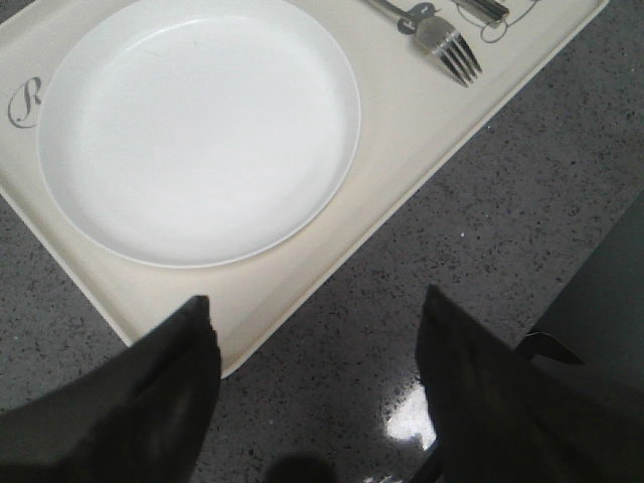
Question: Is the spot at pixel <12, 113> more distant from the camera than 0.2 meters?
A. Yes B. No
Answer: A. Yes

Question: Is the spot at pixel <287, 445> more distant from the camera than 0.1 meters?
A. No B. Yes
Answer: B. Yes

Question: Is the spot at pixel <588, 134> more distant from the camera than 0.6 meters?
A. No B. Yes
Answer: A. No

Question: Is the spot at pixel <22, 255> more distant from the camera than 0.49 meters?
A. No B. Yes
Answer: A. No

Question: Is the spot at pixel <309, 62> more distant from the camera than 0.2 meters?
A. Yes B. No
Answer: A. Yes

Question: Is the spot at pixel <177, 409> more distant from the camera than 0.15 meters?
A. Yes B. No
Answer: B. No

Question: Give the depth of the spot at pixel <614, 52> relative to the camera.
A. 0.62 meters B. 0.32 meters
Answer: B. 0.32 meters

